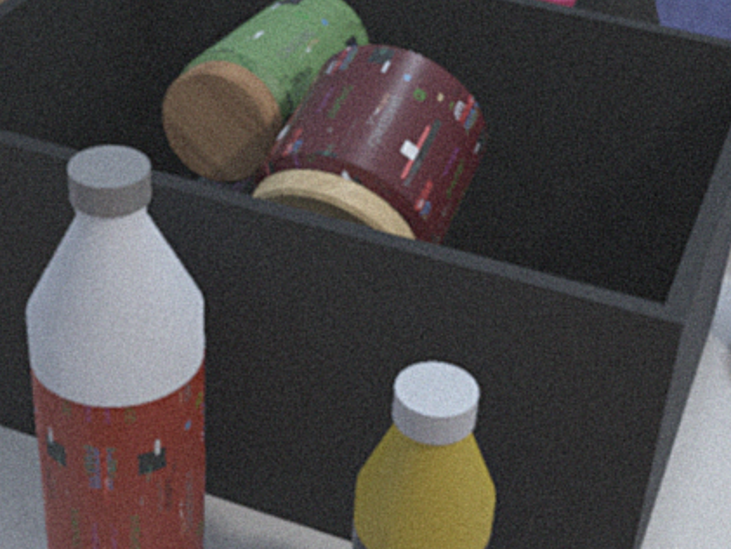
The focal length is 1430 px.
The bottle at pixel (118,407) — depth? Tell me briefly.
It's roughly 22 in from the lens.
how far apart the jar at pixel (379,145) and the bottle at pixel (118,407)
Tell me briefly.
roughly 6 in
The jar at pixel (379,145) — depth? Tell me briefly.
It's 25 in away.
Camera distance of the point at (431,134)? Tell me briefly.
Somewhere near 25 in.
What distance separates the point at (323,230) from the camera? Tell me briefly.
I'd say 23 in.
